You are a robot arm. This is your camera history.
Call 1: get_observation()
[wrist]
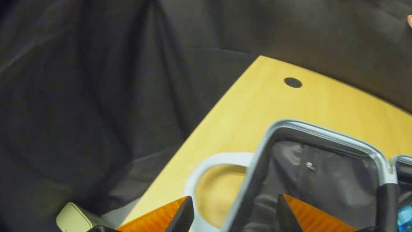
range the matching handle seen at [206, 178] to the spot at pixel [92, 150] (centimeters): 49
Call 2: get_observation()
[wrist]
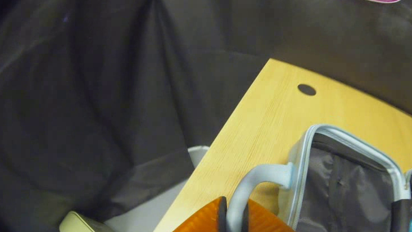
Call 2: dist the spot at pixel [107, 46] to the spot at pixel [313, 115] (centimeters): 55
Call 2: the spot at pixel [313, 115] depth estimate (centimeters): 36
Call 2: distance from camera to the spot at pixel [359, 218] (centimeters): 15
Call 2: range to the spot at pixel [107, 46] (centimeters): 39
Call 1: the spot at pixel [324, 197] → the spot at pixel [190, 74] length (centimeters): 64
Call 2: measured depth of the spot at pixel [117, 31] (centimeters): 39
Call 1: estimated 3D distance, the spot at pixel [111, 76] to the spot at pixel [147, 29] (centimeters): 20
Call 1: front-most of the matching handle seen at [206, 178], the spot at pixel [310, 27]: matching handle seen at [206, 178]
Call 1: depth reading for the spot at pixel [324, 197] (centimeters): 20
